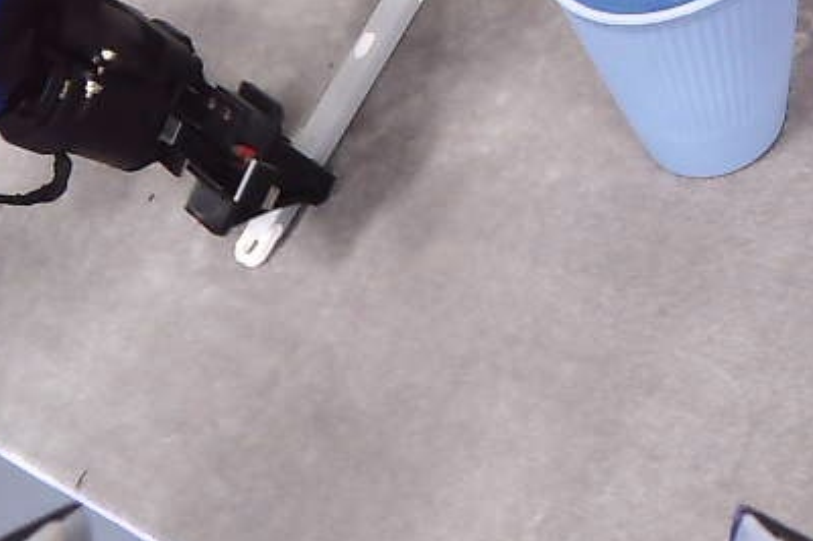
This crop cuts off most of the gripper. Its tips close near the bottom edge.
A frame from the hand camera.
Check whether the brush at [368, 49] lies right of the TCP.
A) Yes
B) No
B
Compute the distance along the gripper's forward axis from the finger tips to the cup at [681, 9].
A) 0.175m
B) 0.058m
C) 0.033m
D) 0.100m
A
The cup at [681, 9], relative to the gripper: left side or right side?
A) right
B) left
A
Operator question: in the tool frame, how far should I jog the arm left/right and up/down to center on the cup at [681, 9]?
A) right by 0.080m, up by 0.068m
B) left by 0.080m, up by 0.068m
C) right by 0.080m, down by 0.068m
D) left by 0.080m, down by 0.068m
A
